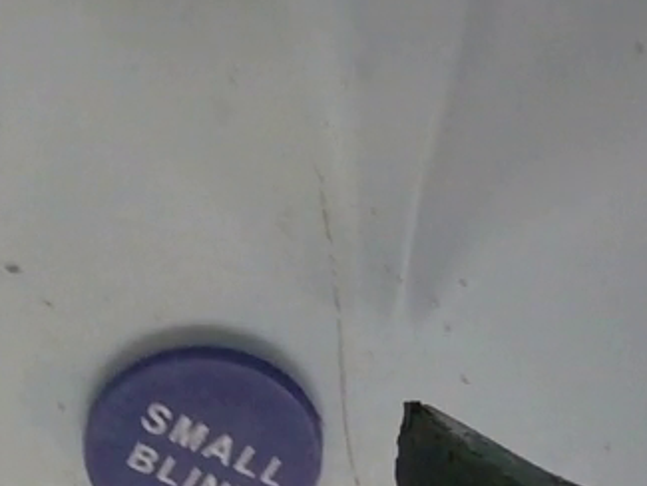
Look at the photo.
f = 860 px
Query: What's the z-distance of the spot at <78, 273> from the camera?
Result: 15.2cm
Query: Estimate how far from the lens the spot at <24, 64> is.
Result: 13.7cm
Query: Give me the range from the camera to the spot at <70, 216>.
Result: 14.8cm
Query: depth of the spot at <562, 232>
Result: 15.8cm
